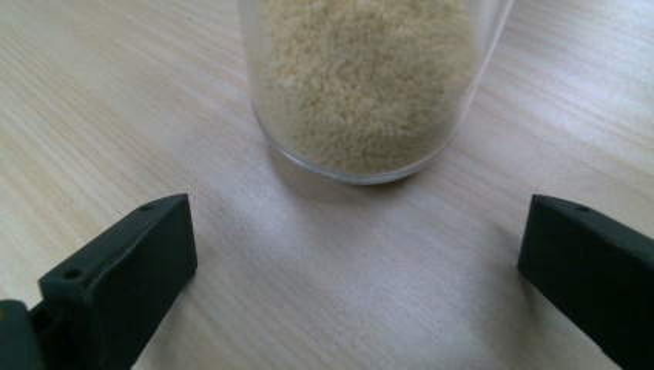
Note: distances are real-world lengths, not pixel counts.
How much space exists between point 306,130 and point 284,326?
0.151 ft

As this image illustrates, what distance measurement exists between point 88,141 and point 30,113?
0.082ft

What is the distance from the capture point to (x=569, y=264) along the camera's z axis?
6.4 centimetres

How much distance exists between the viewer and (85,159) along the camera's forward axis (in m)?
0.10

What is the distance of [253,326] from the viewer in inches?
3.11

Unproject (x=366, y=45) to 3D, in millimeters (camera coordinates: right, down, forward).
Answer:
(8, -27, 64)

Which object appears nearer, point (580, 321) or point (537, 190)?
point (580, 321)

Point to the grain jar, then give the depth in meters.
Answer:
(370, 85), 0.068 meters

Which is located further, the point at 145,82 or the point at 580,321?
the point at 145,82

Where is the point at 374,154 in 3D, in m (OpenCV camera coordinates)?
(0.011, -0.007, 0.077)

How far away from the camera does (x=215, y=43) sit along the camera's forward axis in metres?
0.12

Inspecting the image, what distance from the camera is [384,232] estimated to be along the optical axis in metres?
0.09

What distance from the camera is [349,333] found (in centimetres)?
7.8

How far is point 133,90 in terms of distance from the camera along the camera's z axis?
0.11m

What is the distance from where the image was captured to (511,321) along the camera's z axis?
0.262 ft

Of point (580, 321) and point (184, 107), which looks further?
point (184, 107)

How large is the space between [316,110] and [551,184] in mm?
74

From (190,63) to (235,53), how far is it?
0.64 inches
